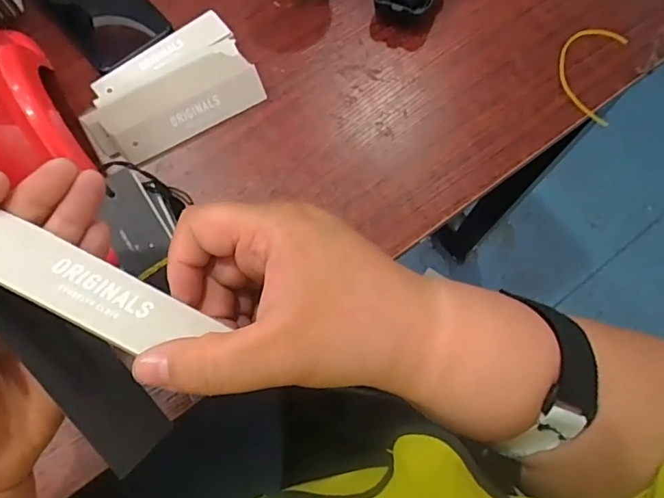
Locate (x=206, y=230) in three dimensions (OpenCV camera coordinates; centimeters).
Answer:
(-5.2, -0.7, 20.9)

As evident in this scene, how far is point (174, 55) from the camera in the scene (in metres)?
0.446

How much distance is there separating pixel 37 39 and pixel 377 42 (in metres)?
0.312

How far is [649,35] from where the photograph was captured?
1.435 ft

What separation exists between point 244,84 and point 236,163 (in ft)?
0.215

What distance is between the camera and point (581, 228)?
1.234m

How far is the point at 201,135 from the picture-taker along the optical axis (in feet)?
1.422

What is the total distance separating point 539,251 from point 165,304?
1124mm

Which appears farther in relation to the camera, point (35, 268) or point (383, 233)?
point (383, 233)

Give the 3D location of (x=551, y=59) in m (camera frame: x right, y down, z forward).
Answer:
(0.190, -0.164, 0.440)

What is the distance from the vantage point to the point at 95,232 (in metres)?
0.230

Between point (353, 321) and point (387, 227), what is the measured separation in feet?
0.718

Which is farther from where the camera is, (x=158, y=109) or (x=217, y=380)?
(x=158, y=109)

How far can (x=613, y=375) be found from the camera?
253mm

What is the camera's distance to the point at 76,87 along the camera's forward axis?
0.450 m

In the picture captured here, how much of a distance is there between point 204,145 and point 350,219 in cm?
14.1

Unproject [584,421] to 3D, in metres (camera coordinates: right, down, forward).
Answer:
(0.120, 0.082, 0.243)

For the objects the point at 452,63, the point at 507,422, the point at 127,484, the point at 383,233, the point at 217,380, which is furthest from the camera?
the point at 127,484

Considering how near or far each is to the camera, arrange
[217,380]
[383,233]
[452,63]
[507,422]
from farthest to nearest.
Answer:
[452,63] > [383,233] > [507,422] > [217,380]

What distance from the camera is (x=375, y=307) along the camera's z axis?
201 mm

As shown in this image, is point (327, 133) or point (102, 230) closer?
point (102, 230)

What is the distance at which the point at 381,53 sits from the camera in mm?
451

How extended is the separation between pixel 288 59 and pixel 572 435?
363 millimetres
